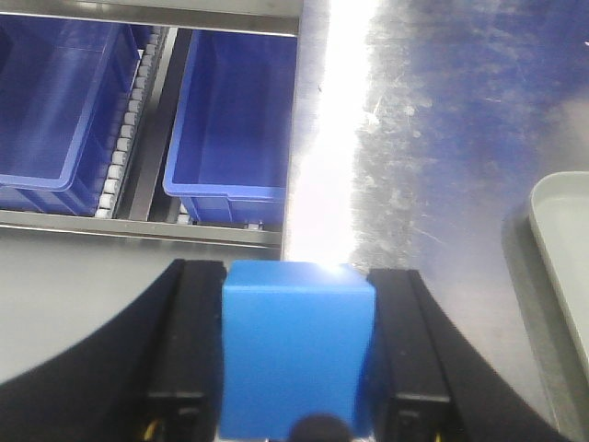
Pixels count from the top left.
From where this photo was taken, how far away is the table at pixel (442,139)? Give it in centimeters. about 33.1 centimeters
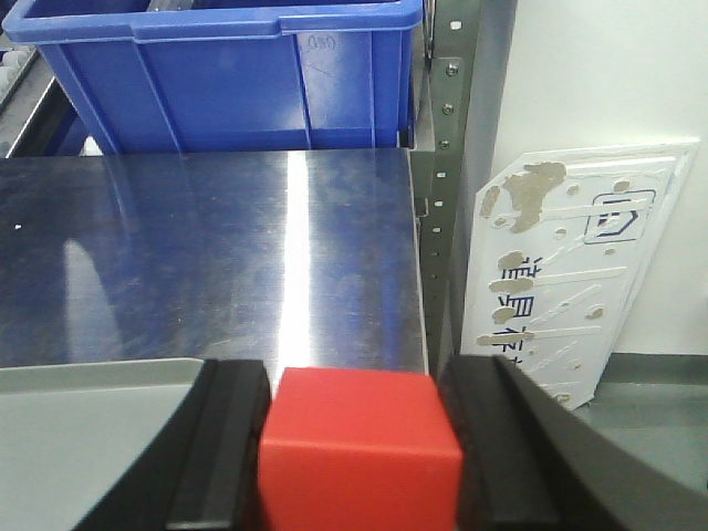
From where this photo was taken, how far away is point (269,443)? Give it in centimeters. about 8.6 centimeters
